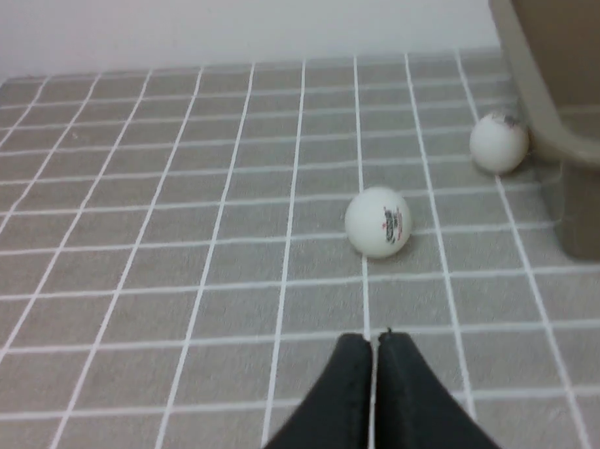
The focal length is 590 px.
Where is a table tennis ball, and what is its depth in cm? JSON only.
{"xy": [377, 217], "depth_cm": 34.1}
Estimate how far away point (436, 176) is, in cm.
41.8
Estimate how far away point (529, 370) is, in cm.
29.5
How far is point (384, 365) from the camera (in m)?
0.100
